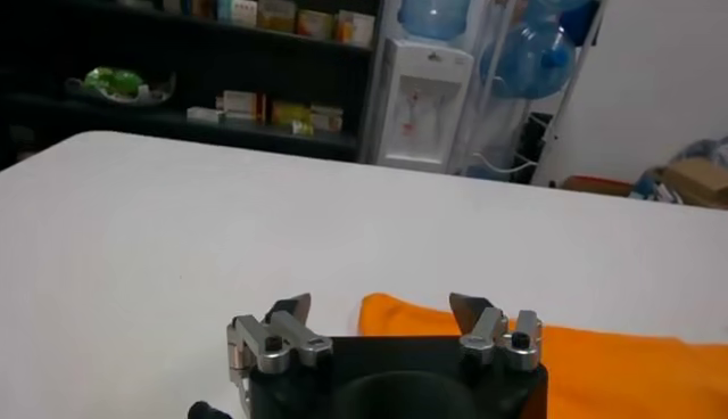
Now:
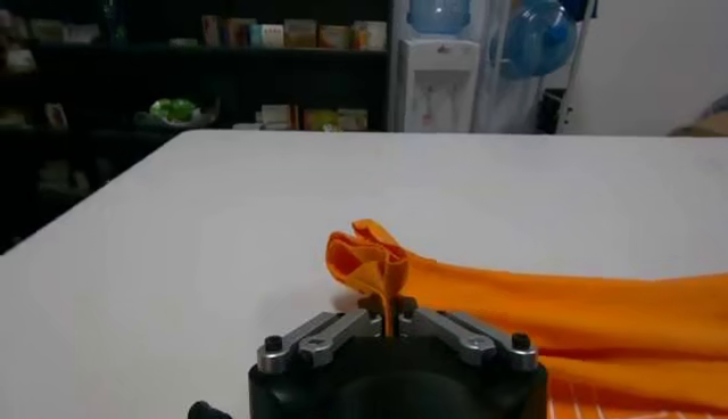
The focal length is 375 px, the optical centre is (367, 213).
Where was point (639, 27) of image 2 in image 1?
[630, 62]
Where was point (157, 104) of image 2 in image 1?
[95, 72]
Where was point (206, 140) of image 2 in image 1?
[110, 151]
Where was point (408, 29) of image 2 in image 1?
[398, 28]
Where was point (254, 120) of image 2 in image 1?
[213, 105]
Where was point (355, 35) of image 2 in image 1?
[338, 26]
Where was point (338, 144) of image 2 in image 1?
[303, 178]
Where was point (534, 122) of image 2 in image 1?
[516, 144]
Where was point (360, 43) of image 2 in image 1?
[343, 36]
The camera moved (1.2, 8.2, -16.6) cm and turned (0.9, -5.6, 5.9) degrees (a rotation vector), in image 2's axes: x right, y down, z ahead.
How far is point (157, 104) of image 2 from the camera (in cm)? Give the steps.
Match in image 1: (95, 72)
Lens distortion: small
Without the rotation = (95, 72) rotated by (-0.9, 5.6, -5.9) degrees = (137, 112)
Shift in x = 137 - 157 = -20 px
Pixels from centre = 137 - 367 = -230 px
Depth = (focal length · move right - pixels from centre · move ahead) / shift = (375 · 1.2 - (-230) · (-16.6)) / (-20) = (450 - 3818) / (-20) = -3368 / (-20) = 168.4 cm
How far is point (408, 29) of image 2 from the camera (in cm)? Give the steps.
Match in image 1: (398, 28)
Lens distortion: small
Without the rotation = (398, 28) rotated by (-0.9, 5.6, -5.9) degrees = (416, 29)
Shift in x = 416 - 408 = 8 px, too small to triangulate
Depth by eye ≈ 165.6 cm
